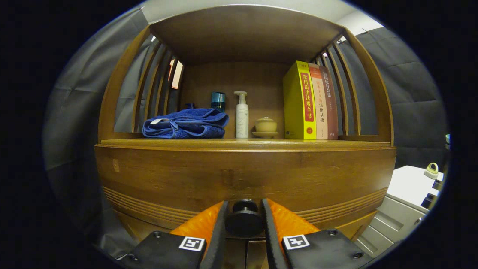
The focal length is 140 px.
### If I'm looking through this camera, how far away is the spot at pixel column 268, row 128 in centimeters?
Along the camera's viewing axis, the spot at pixel column 268, row 128 is 52.2 centimetres out.

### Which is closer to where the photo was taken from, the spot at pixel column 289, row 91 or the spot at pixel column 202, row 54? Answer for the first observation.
For the spot at pixel column 289, row 91 versus the spot at pixel column 202, row 54, closer to the camera is the spot at pixel column 289, row 91.

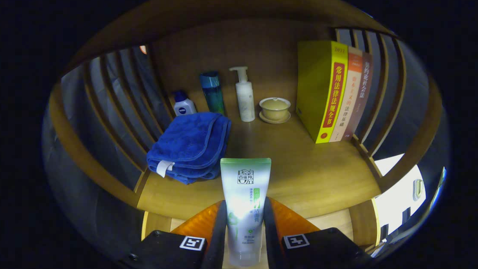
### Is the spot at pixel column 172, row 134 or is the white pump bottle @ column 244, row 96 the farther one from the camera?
Comparing how far the spot at pixel column 172, row 134 and the white pump bottle @ column 244, row 96 are from the camera, the farther is the white pump bottle @ column 244, row 96.

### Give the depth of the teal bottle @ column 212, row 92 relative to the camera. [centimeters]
Seen from the camera, the teal bottle @ column 212, row 92 lies at a depth of 37.4 centimetres.

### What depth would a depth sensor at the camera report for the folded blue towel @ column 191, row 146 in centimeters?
From where the picture was taken, the folded blue towel @ column 191, row 146 is about 26.4 centimetres away.

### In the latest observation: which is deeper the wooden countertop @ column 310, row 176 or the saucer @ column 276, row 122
In terms of distance to the camera, between the wooden countertop @ column 310, row 176 and the saucer @ column 276, row 122 the larger belongs to the saucer.

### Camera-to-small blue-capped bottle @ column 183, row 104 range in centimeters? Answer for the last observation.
The depth of the small blue-capped bottle @ column 183, row 104 is 42.0 centimetres.

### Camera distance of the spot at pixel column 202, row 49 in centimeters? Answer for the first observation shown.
Seen from the camera, the spot at pixel column 202, row 49 lies at a depth of 53.3 centimetres.

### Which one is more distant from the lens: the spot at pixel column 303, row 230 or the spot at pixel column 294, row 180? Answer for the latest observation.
Looking at the spot at pixel column 303, row 230 and the spot at pixel column 294, row 180, the one further back is the spot at pixel column 294, row 180.

